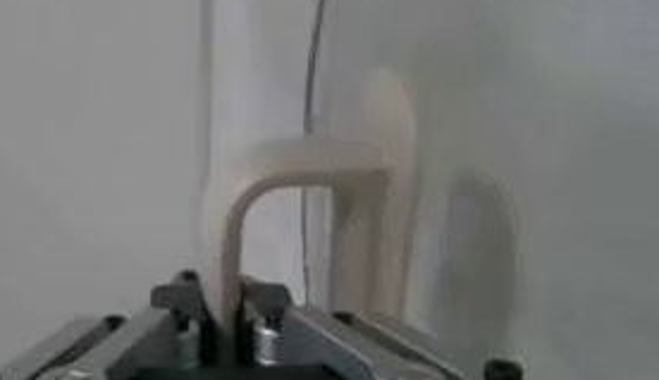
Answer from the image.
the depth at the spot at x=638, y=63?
About 17.0 cm from the camera.
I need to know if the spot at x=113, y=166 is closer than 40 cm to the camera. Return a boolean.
false
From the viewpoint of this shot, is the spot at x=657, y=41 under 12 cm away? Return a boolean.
false
